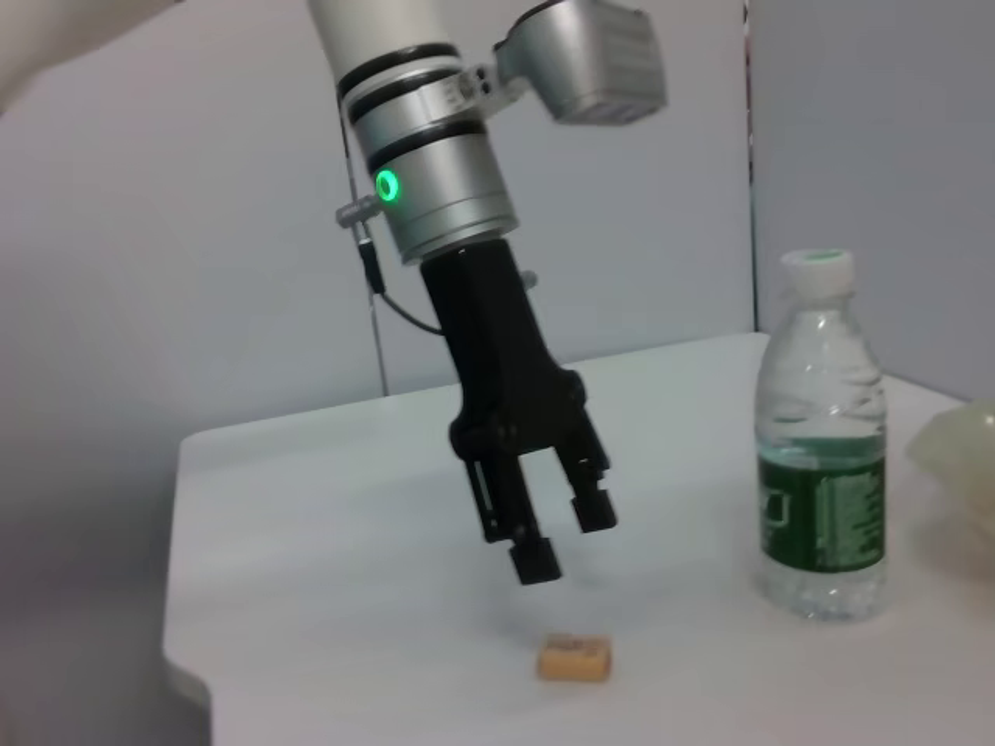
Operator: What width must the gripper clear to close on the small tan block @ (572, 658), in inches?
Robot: 0.8 inches
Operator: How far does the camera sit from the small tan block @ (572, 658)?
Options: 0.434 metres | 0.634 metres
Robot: 0.434 metres
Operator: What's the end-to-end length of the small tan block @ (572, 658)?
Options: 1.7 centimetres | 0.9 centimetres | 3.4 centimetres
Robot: 3.4 centimetres
